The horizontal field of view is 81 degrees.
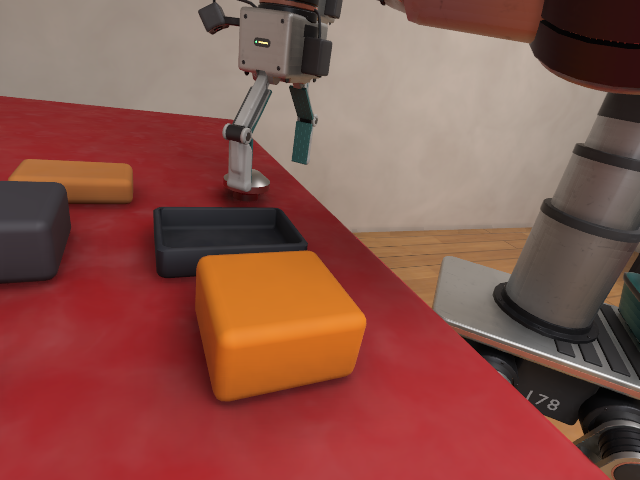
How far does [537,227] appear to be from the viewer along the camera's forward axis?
0.705 metres

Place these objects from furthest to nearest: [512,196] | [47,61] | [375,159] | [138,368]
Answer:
[512,196]
[375,159]
[47,61]
[138,368]

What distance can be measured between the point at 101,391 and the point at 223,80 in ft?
5.638

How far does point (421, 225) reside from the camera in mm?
2605

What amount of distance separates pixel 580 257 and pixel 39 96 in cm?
183.4

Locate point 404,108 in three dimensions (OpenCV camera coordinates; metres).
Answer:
(0.477, -0.743, 2.128)

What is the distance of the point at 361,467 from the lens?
0.191 meters

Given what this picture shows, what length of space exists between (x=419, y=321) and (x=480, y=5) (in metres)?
0.224

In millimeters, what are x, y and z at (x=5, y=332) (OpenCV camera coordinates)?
(-192, 56, 230)

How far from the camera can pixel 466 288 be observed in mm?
809

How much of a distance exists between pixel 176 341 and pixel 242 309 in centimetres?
7.0

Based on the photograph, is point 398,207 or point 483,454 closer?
point 483,454

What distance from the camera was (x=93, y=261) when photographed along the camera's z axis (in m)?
0.313

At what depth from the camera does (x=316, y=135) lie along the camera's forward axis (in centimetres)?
199.2

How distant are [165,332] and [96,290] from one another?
72mm

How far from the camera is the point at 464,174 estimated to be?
254.5cm

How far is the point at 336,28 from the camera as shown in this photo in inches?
70.22

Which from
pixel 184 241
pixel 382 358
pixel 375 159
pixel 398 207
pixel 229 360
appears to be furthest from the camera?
pixel 398 207

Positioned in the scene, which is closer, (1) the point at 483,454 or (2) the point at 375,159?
(1) the point at 483,454

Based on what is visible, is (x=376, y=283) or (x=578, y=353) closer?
(x=376, y=283)

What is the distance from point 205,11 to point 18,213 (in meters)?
0.288

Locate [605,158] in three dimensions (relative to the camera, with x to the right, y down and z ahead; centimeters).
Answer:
(45.1, -12.9, 59.6)

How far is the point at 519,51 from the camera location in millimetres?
2261
